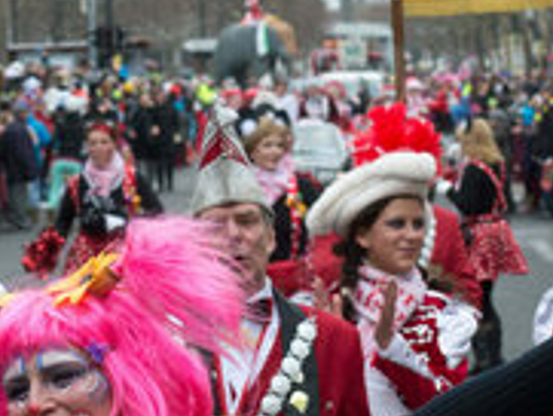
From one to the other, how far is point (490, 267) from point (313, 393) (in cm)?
681

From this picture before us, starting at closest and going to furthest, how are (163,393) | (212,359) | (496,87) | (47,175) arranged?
(163,393), (212,359), (47,175), (496,87)

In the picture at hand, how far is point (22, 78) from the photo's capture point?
1789 inches

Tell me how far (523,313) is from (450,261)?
36.1ft

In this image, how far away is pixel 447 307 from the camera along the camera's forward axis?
603 centimetres

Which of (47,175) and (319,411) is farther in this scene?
(47,175)

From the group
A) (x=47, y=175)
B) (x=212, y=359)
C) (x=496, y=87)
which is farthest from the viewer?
(x=496, y=87)

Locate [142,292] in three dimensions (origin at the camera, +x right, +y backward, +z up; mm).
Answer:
(-185, -3279, -115)

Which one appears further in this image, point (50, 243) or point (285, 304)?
point (50, 243)

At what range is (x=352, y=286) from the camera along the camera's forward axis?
615cm

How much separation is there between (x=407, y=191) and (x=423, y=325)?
421 mm

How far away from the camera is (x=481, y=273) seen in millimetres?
11726

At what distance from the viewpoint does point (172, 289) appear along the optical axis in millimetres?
3284

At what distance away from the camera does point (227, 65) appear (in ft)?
211

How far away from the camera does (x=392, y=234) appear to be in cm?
611

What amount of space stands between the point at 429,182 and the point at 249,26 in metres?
55.7

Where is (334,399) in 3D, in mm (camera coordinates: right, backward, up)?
(122, -5026, -402)

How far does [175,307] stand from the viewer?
3295mm

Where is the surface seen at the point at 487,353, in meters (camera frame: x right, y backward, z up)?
(1.25, -14.22, -0.86)

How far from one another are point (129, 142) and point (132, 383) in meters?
38.1

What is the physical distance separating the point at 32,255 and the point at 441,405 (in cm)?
263

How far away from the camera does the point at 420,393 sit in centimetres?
597
